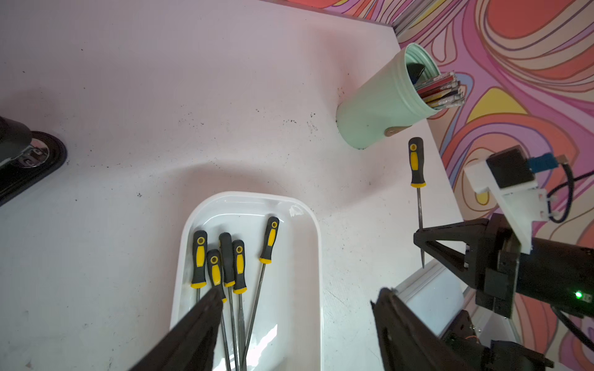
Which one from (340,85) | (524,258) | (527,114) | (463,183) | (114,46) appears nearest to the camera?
(524,258)

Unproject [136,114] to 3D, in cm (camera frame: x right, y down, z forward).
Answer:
(-20.5, -8.1, 26.3)

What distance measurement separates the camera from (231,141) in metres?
0.315

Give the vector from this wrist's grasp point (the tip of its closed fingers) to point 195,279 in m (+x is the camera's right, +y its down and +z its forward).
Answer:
(-0.121, 0.057, 0.150)

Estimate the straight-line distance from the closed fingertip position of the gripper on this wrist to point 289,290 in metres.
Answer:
0.234

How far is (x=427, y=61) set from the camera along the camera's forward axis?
13.77 inches

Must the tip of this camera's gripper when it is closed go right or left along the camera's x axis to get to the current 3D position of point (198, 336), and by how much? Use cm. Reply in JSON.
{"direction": "left", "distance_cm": 3.5}

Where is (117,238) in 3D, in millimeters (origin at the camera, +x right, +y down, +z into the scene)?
(-200, 58, 229)

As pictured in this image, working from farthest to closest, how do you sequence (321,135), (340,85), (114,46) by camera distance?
(340,85)
(321,135)
(114,46)

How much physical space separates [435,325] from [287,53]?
57.4 cm

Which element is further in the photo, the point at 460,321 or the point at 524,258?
the point at 460,321

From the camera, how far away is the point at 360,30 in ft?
1.781

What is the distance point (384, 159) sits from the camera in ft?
1.569

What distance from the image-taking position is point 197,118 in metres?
0.298

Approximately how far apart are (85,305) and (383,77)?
0.460 m

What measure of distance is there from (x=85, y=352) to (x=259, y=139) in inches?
11.68

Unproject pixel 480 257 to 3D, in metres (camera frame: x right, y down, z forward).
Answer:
(0.201, 0.077, 0.228)

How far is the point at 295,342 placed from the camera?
0.951 feet

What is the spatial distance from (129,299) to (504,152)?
0.420 meters

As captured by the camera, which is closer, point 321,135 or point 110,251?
point 110,251

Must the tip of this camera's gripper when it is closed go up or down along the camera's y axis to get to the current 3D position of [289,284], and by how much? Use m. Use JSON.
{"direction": "down", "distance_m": 0.092}

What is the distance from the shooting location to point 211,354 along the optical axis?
84 millimetres

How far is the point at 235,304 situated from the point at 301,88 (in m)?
0.359

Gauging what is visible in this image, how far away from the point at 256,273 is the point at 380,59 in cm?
58.2

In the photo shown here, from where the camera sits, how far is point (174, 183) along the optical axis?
26.7 cm

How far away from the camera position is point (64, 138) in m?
0.225

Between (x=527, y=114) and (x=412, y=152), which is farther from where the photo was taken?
(x=527, y=114)
